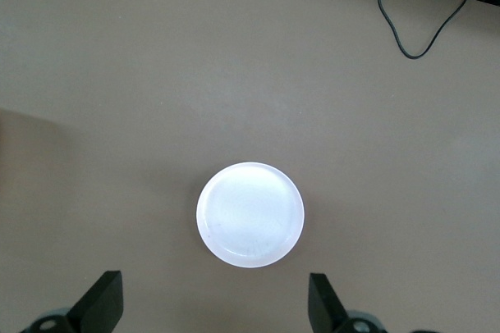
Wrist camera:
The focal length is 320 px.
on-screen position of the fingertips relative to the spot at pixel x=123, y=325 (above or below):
above
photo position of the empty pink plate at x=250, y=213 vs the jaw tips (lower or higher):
higher
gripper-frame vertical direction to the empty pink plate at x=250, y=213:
down
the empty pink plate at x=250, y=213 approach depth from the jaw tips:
38.4 centimetres
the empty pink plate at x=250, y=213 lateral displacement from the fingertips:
3.4 centimetres to the right
